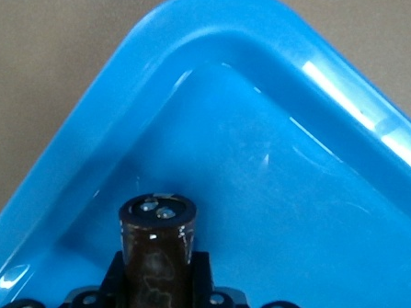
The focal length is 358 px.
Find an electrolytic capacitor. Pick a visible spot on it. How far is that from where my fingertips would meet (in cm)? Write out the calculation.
Where the fingertips would meet: pixel (161, 284), depth ≈ 16.4 cm
Electrolytic capacitor: pixel (155, 275), depth ≈ 13.0 cm
Ahead = object depth - fingertip depth = 13.0 - 16.4 = -3.4 cm
Right of the fingertips ≈ 0.0 cm
Down from the fingertips ≈ -1.7 cm
Total distance = √(ahead² + right² + down²) = √((-3.4)² + 0.0² + (-1.7)²) = 3.8 cm
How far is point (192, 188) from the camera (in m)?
0.152
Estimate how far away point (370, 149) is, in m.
0.124
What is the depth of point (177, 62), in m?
0.119
